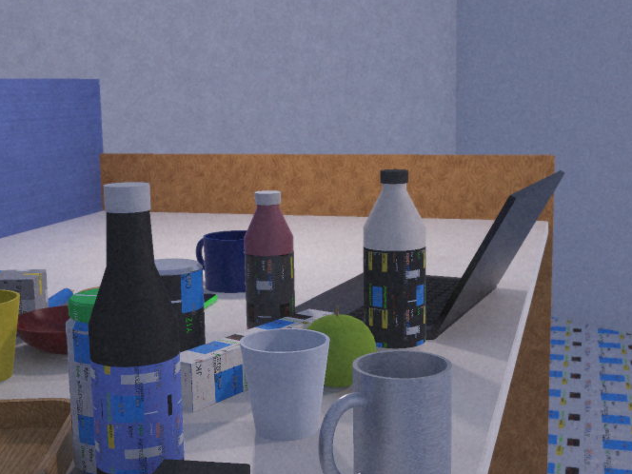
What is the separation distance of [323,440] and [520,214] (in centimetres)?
57.5

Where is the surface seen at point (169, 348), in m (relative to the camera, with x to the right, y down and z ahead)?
(-0.097, 0.074, 0.616)

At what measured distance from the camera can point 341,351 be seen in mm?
877

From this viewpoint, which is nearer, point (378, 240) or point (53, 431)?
point (53, 431)

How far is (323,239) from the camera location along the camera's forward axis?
5.868 ft

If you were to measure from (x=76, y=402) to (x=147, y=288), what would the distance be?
0.485 feet

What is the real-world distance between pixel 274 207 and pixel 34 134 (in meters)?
1.082

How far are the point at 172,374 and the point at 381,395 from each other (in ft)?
0.460

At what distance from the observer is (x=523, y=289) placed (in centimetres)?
132.4

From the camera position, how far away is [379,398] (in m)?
0.621

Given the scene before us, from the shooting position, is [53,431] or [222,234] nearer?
[53,431]

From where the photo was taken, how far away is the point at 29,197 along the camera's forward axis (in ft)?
6.448

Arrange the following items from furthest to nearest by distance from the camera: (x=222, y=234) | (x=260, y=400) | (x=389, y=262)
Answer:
(x=222, y=234) → (x=389, y=262) → (x=260, y=400)

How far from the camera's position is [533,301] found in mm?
2007

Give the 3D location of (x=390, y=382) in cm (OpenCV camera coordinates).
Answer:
(5.0, 9.7, 61.6)

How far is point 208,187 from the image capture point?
2.176 meters

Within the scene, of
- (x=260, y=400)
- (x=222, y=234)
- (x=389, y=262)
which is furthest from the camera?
(x=222, y=234)

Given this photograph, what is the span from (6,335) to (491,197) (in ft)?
4.191

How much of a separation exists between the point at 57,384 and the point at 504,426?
135.2cm

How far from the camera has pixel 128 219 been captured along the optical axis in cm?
60.2

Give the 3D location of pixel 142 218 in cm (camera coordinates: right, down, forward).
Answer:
(-11.4, -1.2, 60.7)

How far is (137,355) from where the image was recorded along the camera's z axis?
601mm
